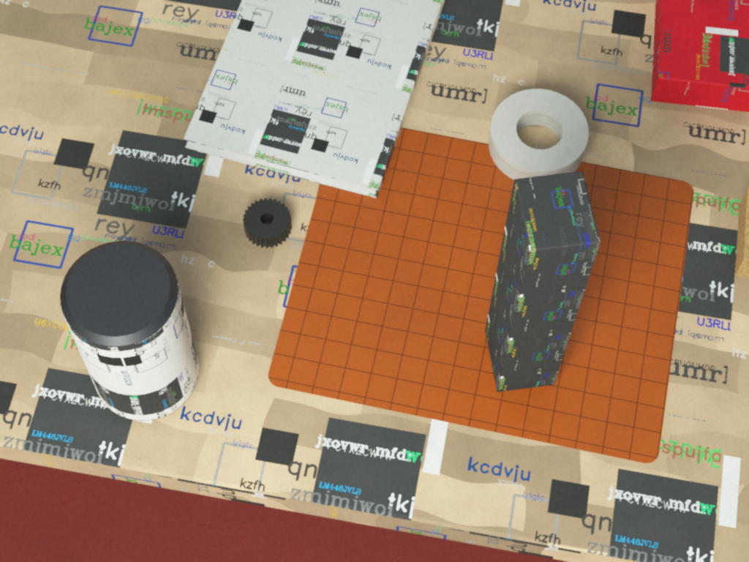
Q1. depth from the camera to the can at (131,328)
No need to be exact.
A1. about 30 inches

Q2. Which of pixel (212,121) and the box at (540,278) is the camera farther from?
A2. pixel (212,121)

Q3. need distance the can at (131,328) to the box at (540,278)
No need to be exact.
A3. about 9 inches

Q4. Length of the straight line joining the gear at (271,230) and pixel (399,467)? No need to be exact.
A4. about 7 inches

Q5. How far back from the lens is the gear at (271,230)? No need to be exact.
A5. about 36 inches

